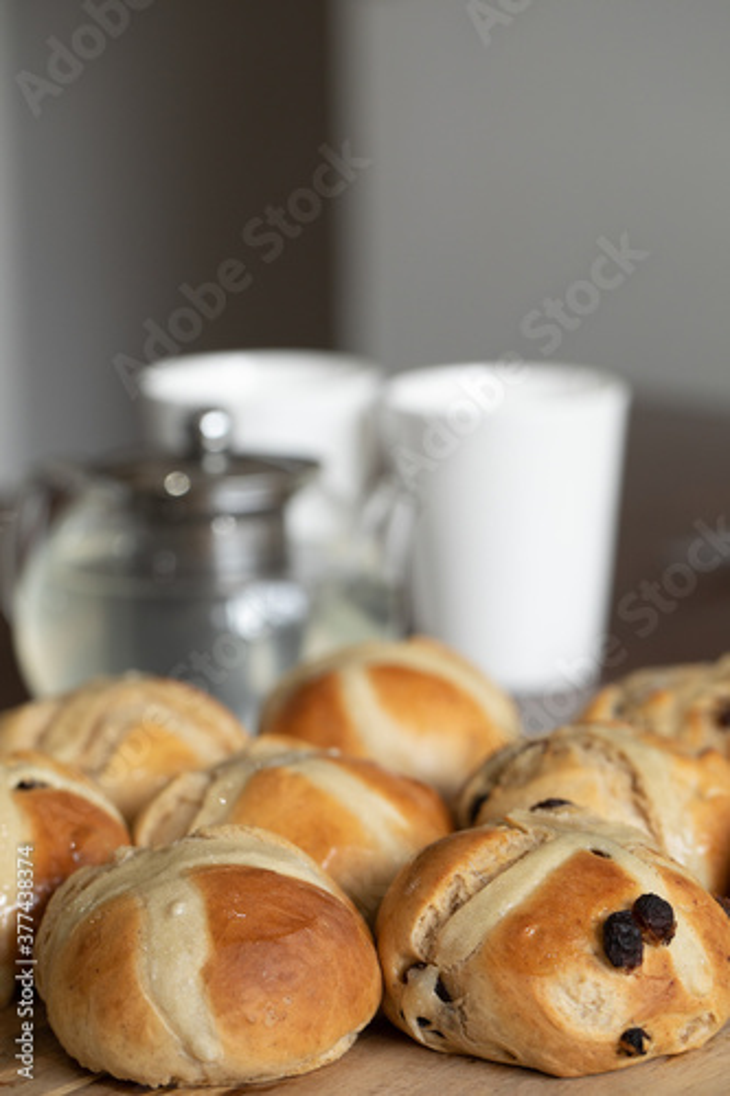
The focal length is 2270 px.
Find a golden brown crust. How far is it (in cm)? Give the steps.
Pixel: (204, 963)
Opposite edges: (38, 963), (375, 963)
Apparent size = 375 - 38 = 337 px
Actual size ~ 8.5 cm
Depth = focal length * actual size / apparent size = 2270 * 8.5 / 337 = 57.3 cm
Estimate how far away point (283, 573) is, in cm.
81.3
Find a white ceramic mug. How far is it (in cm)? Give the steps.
Pixel: (514, 511)
Opposite edges: (496, 362), (535, 691)
Apparent size = sqrt((535 - 496)**2 + (691 - 362)**2) = 331 px
Actual size ~ 12.3 cm
Depth = focal length * actual size / apparent size = 2270 * 12.3 / 331 = 84.4 cm
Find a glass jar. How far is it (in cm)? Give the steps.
Pixel: (191, 573)
Opposite edges: (16, 573), (397, 573)
Apparent size = 397 - 16 = 381 px
Actual size ~ 13.5 cm
Depth = focal length * actual size / apparent size = 2270 * 13.5 / 381 = 80.4 cm
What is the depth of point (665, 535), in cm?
99.4
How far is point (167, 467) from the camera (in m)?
0.793
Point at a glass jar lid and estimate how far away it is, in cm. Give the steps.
Pixel: (209, 474)
Opposite edges: (90, 470), (314, 474)
Apparent size = sqrt((314 - 90)**2 + (474 - 470)**2) = 224 px
Actual size ~ 7.8 cm
Depth = focal length * actual size / apparent size = 2270 * 7.8 / 224 = 79.0 cm
